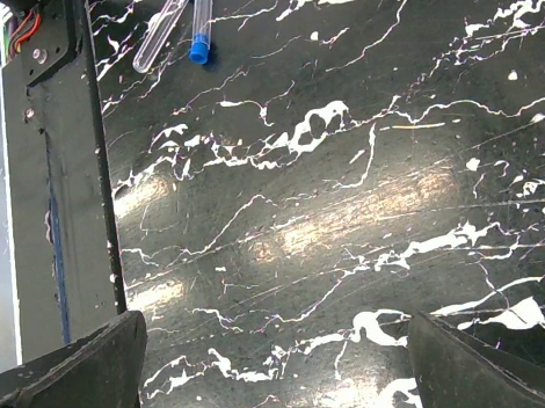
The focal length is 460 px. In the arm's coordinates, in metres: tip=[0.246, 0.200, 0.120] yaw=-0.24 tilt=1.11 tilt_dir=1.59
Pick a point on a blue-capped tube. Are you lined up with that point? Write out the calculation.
Blue-capped tube: at (164, 21)
Going straight down, the gripper lands at: (374, 330)
Offset right in the image ≈ -0.160 m
Offset up in the image ≈ 0.250 m
Image right, in the arm's axes = (cos(yaw), sin(yaw)) = (cos(-0.24), sin(-0.24)) = (0.971, -0.238)
Image up, in the arm's axes = (-sin(yaw), cos(yaw)) = (0.238, 0.971)
Move = offset right × image right + offset up × image up = -0.160 × (0.971, -0.238) + 0.250 × (0.238, 0.971) = (-0.096, 0.281) m
Target = tip + move = (0.246, 0.200) + (-0.096, 0.281) = (0.150, 0.481) m
Distance to move = √((-0.096)² + 0.281²) = 0.297 m
Lined up (within 0.02 m)? 0.297 ≥ 0.02, so no
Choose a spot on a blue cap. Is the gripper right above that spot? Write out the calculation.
Blue cap: at (200, 49)
Going straight down, the gripper lands at: (374, 330)
Offset right in the image ≈ -0.116 m
Offset up in the image ≈ 0.203 m
Image right, in the arm's axes = (cos(yaw), sin(yaw)) = (cos(-0.24), sin(-0.24)) = (0.971, -0.238)
Image up, in the arm's axes = (-sin(yaw), cos(yaw)) = (0.238, 0.971)
Move = offset right × image right + offset up × image up = -0.116 × (0.971, -0.238) + 0.203 × (0.238, 0.971) = (-0.064, 0.225) m
Target = tip + move = (0.246, 0.200) + (-0.064, 0.225) = (0.182, 0.425) m
Distance to move = √((-0.064)² + 0.225²) = 0.234 m
Lined up (within 0.02 m)? 0.234 ≥ 0.02, so no
